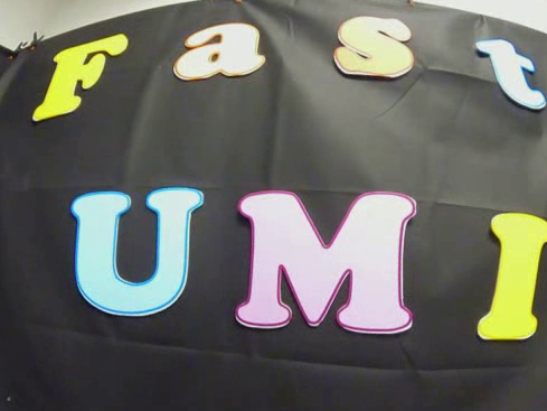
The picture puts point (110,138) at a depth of 81 cm.
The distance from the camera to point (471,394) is 58 cm.
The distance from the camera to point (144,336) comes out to 70 cm.
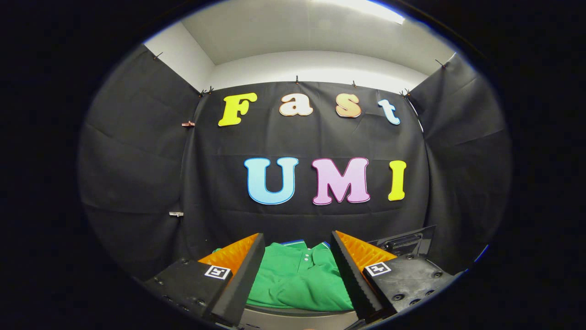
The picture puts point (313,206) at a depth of 83 cm.
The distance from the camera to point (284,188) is 84 cm.
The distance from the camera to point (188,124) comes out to 80 cm.
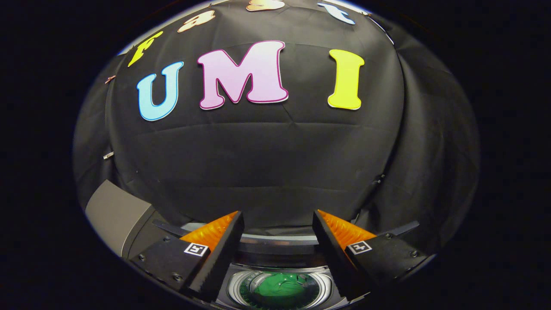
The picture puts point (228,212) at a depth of 77 cm.
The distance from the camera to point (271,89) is 46 cm.
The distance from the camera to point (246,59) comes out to 39 cm.
